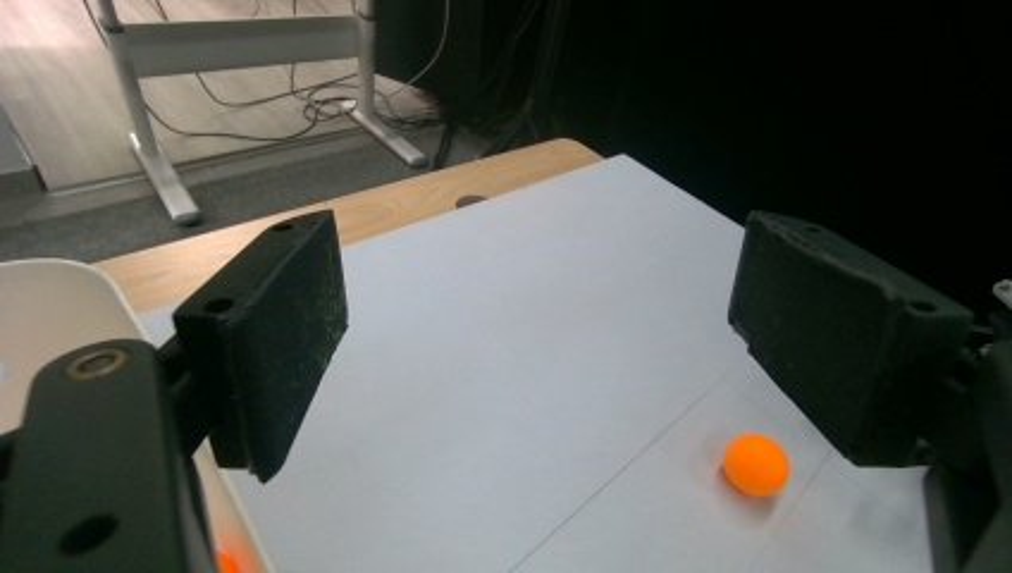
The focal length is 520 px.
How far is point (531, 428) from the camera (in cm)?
36.4
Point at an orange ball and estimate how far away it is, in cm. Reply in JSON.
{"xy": [757, 464], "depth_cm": 33.5}
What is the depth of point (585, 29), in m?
1.553
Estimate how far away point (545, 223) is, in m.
0.565
